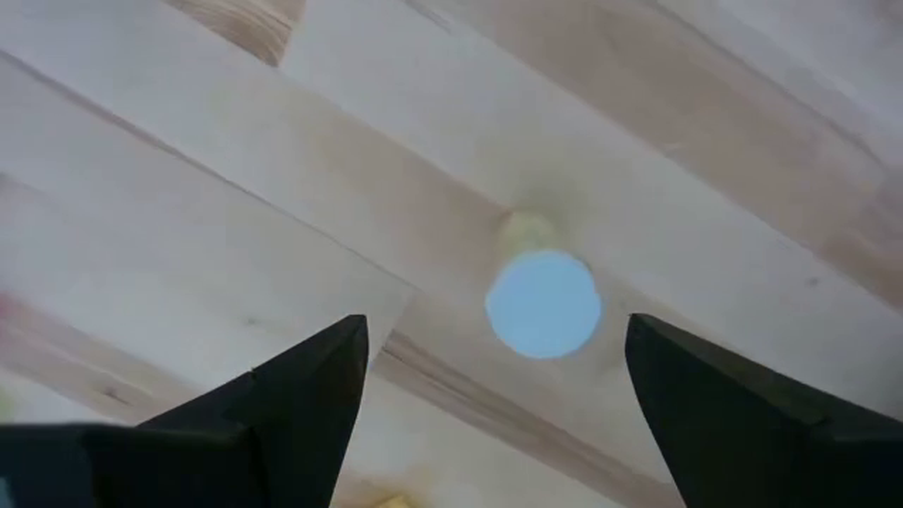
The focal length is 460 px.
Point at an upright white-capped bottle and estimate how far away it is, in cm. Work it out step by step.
Pixel: (543, 299)
Opposite edges: (496, 277), (600, 298)
Apparent size = √((600 − 496)² + (298 − 277)²) = 106 px
True size ≈ 2.5 cm
Distance from the camera = focal length × true size / apparent size = 460 × 2.5 / 106 = 10.8 cm
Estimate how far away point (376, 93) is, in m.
0.152
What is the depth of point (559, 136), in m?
0.153
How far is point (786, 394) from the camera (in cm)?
6.6
